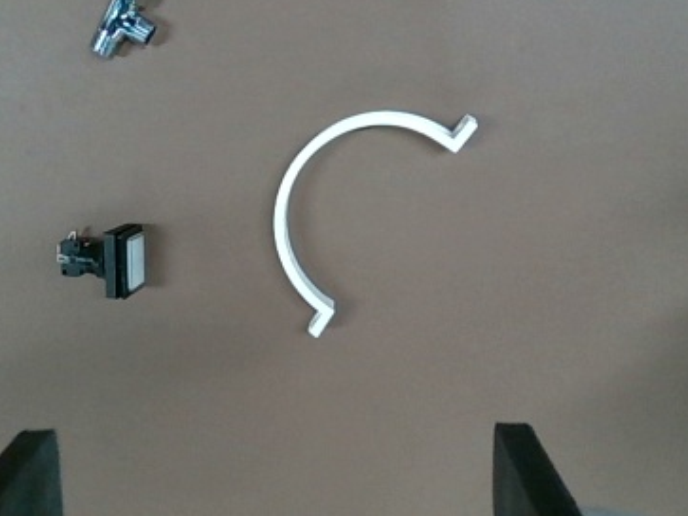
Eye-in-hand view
Prompt: I need to point straight at the white curved clip at column 453, row 137. How much left/right, how much up/down? Tell me briefly.
Response: About 0.100 m to the right and 0.049 m up.

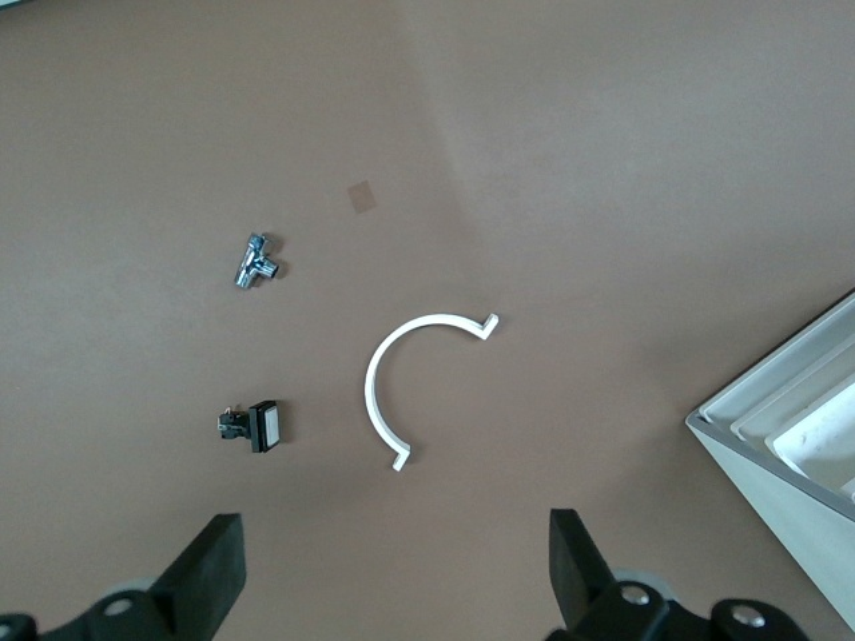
Prompt: I need to point straight at the white curved clip at column 478, row 330. How much left/right, how much up/down? Tell me briefly.
Response: About 0.059 m to the right and 0.024 m up.

